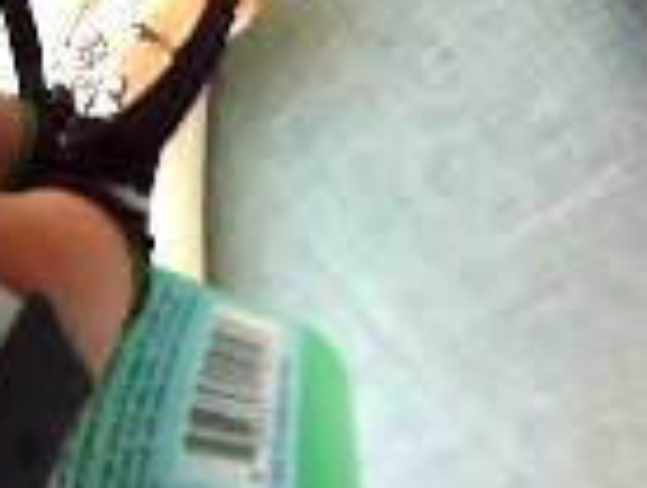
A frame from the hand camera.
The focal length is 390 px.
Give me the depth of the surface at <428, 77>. 121 millimeters
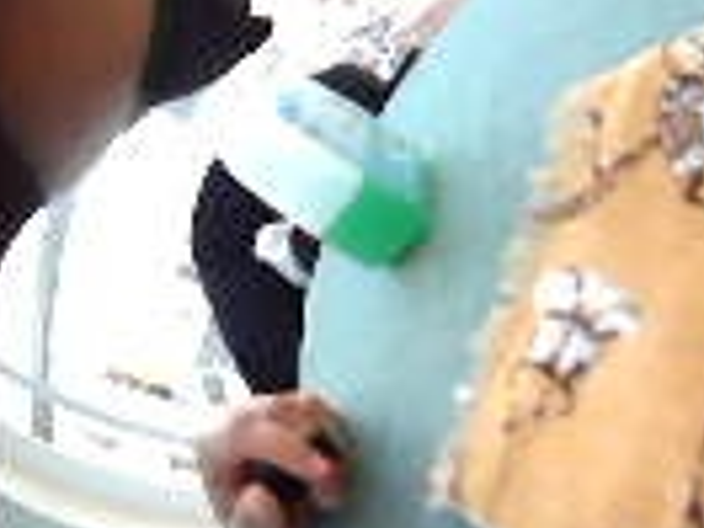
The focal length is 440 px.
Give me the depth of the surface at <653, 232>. 108 millimeters
